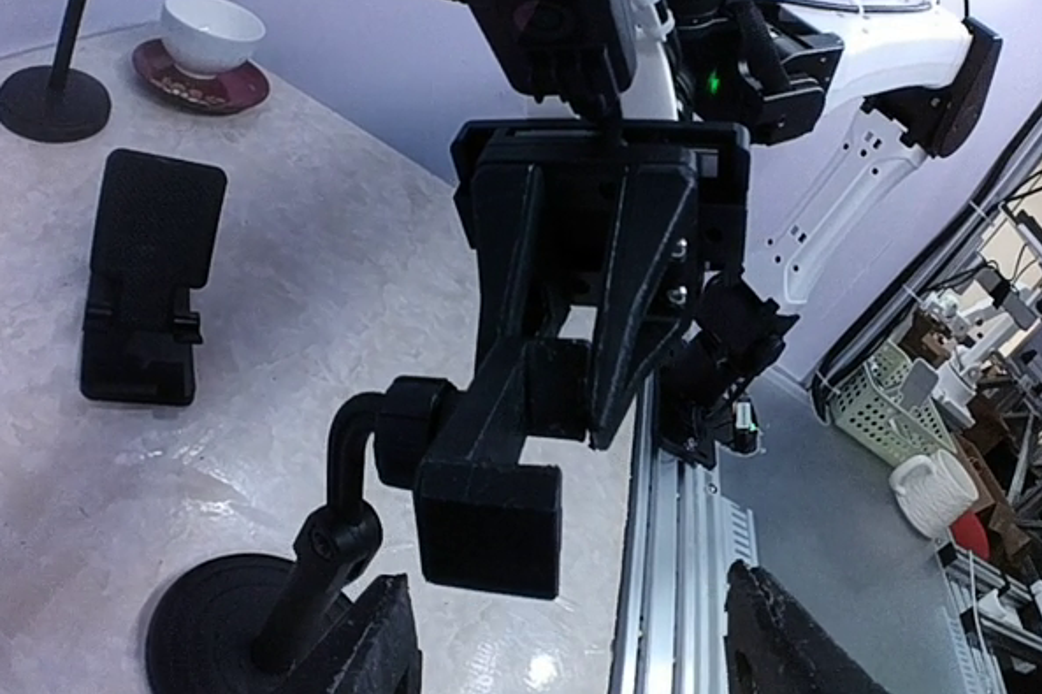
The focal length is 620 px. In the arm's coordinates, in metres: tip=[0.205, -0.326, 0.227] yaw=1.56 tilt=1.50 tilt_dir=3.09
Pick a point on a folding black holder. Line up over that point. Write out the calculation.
Folding black holder: at (162, 204)
Spot straight below the gripper: below the picture
Gap right in the picture ≈ -0.174 m
Gap up in the picture ≈ 0.204 m
Picture right, in the arm's axes = (cos(yaw), sin(yaw)) = (cos(1.56), sin(1.56)) = (0.011, 1.000)
Picture up, in the arm's axes = (-sin(yaw), cos(yaw)) = (-1.000, 0.011)
Move = gap right · picture right + gap up · picture up = -0.174 · (0.011, 1.000) + 0.204 · (-1.000, 0.011) = (-0.206, -0.172) m
Target = tip + move = (0.205, -0.326) + (-0.206, -0.172) = (-0.001, -0.498) m
Distance to move = √((-0.206)² + (-0.172)²) = 0.268 m
Lined up already (within 0.02 m)? 0.268 ≥ 0.02, so no
